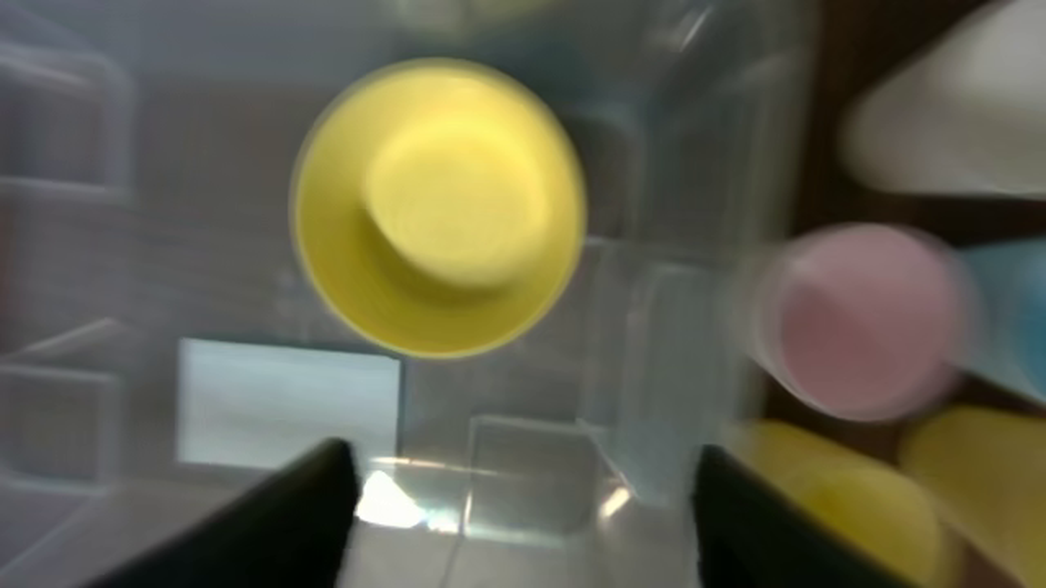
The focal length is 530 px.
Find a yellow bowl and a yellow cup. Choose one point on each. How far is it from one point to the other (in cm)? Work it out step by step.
Yellow bowl: pixel (437, 188), depth: about 24.3 cm
Yellow cup: pixel (867, 503), depth: about 22.9 cm
Offset across the image: about 23.5 cm
Depth offset = 24.3 - 22.9 = 1.4 cm
Total distance = sqrt(offset across the image^2 + depth offset^2) = sqrt(23.5^2 + 1.4^2) = 23.5 cm
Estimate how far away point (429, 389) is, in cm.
30.3
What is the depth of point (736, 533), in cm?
7.8
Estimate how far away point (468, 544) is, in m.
0.31
